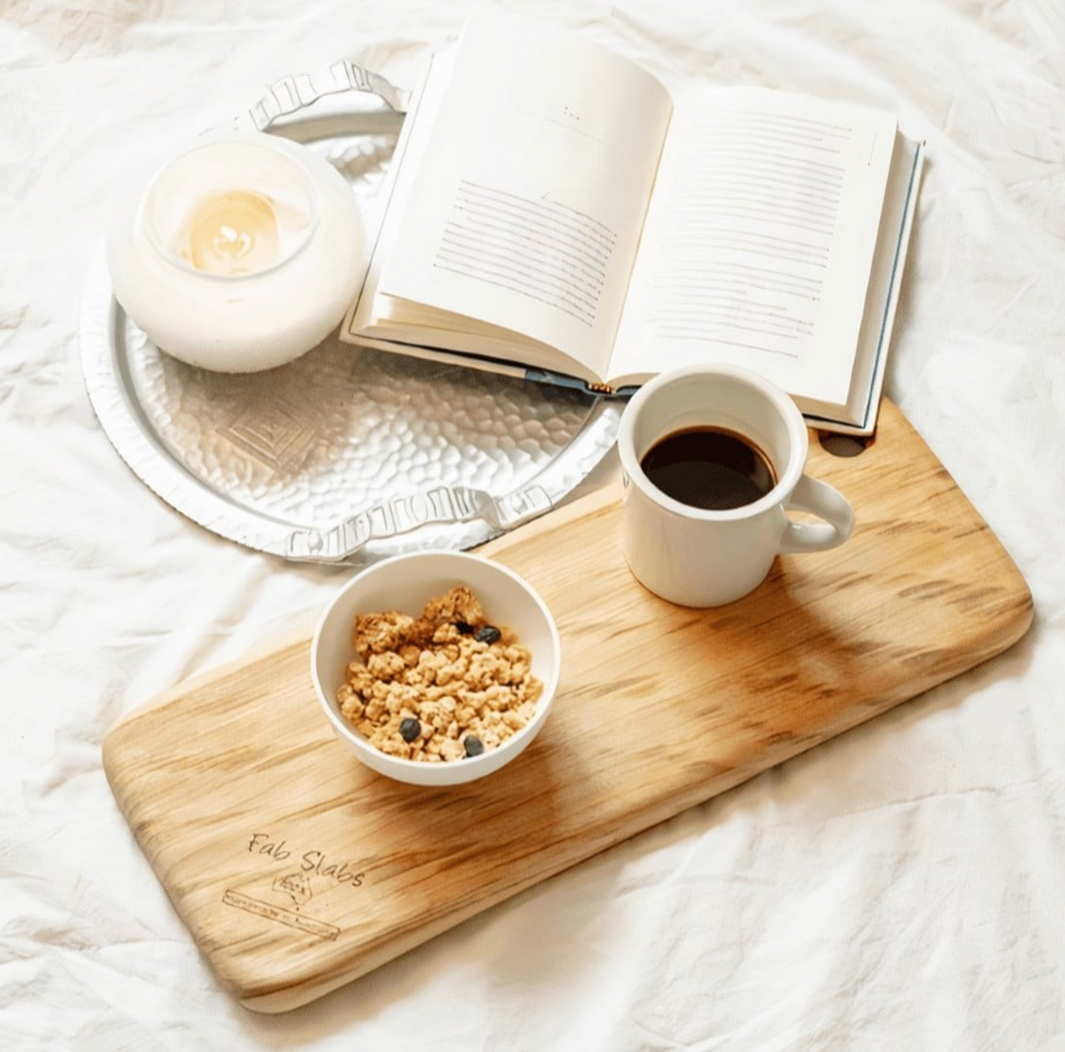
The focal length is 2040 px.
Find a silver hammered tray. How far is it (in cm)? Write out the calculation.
Pixel: (337, 404)
Endpoints: (85, 297), (558, 502)
Apparent size = sqrt((558 - 85)**2 + (502 - 297)**2) = 516 px
Real size ~ 25.8 cm
Distance = focal length * real size / apparent size = 2040 * 25.8 / 516 = 102.0 cm
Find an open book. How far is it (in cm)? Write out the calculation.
Pixel: (639, 226)
Endpoints: (392, 191), (903, 260)
Apparent size = sqrt((903 - 392)**2 + (260 - 191)**2) = 516 px
Real size ~ 26.1 cm
Distance = focal length * real size / apparent size = 2040 * 26.1 / 516 = 103.2 cm
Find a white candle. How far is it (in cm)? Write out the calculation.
Pixel: (239, 251)
Endpoints: (113, 286), (360, 219)
Apparent size = sqrt((360 - 113)**2 + (286 - 219)**2) = 256 px
Real size ~ 12.4 cm
Distance = focal length * real size / apparent size = 2040 * 12.4 / 256 = 98.8 cm
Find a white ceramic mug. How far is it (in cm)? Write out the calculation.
Pixel: (729, 533)
Endpoints: (711, 365), (727, 602)
Apparent size = sqrt((727 - 711)**2 + (602 - 365)**2) = 238 px
Real size ~ 10.6 cm
Distance = focal length * real size / apparent size = 2040 * 10.6 / 238 = 90.9 cm
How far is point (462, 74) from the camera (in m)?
1.050
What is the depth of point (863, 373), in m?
1.012
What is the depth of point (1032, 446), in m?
1.031
